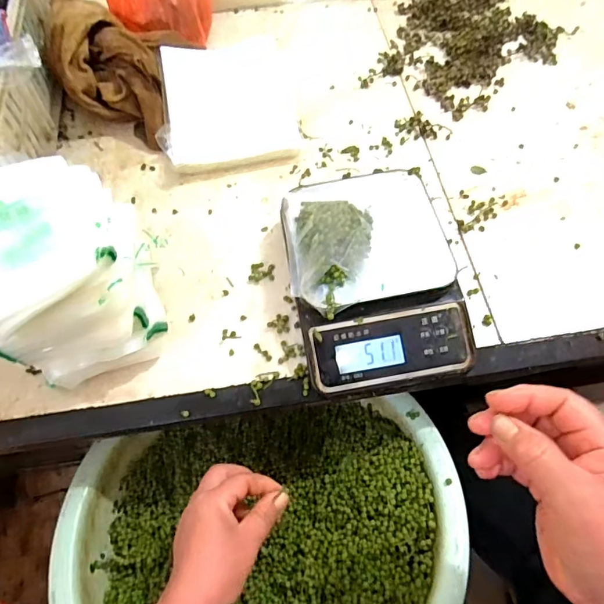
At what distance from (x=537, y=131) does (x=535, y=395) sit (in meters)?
0.42

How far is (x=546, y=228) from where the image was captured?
0.50 m

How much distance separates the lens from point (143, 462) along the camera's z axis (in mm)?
538

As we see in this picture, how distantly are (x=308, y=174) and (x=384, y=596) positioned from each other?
44.6 centimetres

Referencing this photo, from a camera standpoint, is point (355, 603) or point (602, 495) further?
point (355, 603)

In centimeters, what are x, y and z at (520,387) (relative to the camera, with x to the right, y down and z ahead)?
(13.9, 5.5, 29.5)

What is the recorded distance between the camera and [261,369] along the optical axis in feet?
1.44

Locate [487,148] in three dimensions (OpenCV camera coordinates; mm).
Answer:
(225, -186, 562)

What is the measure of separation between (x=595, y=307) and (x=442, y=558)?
28.0 centimetres

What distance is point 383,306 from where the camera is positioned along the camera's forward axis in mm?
423

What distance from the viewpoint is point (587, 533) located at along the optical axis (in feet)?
0.80

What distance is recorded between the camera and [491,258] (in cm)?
48.7

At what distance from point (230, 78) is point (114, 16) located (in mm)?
174

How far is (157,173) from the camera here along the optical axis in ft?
1.87

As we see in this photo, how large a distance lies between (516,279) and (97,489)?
1.590 ft

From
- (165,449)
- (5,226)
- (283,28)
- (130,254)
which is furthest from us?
(283,28)

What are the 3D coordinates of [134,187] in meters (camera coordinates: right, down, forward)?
(-0.203, -0.139, 0.560)

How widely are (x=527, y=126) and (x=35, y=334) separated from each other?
1.923 ft

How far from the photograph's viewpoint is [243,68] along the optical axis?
2.066ft

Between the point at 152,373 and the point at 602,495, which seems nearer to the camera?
the point at 602,495

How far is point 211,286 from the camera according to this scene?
487mm

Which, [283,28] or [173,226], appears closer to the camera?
[173,226]

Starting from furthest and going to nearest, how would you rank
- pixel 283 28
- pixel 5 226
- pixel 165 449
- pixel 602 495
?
pixel 283 28 > pixel 165 449 > pixel 5 226 > pixel 602 495
